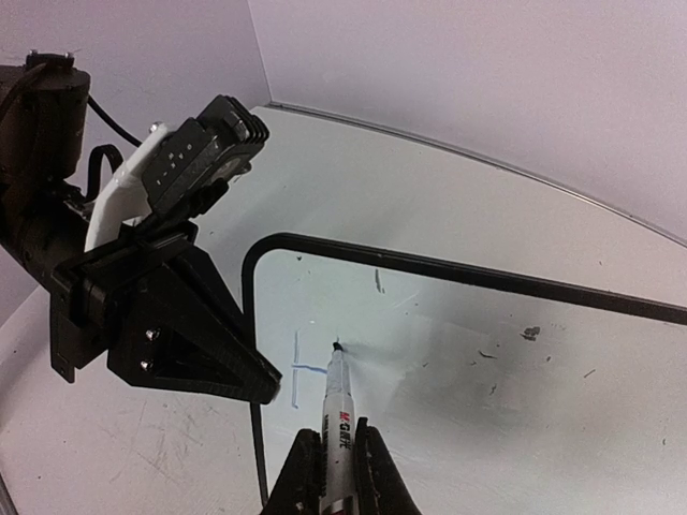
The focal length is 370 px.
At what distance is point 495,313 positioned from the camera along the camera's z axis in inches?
4.44

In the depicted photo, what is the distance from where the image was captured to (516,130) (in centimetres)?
45.7

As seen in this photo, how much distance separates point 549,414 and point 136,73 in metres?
0.647

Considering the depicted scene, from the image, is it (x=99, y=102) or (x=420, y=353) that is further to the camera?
(x=99, y=102)

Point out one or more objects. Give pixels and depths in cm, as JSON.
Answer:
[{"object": "white marker", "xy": [338, 413], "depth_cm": 10.1}, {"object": "short cross stroke", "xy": [315, 369], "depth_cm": 14.6}]

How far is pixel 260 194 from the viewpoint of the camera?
0.496 m

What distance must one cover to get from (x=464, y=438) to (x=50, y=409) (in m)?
0.424

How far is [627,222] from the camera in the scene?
380mm

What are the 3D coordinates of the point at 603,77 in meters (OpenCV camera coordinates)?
(0.321, -0.217, 0.324)

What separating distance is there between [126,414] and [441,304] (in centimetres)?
33.4

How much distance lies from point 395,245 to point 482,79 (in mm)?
268

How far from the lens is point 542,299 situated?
0.105m

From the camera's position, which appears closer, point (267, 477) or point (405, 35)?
point (267, 477)

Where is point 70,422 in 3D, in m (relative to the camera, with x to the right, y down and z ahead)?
(-0.282, 0.174, 0.299)

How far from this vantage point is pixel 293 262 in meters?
0.134

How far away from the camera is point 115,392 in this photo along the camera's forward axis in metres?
0.321

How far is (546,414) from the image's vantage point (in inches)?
4.63

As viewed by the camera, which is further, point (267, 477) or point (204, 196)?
point (267, 477)
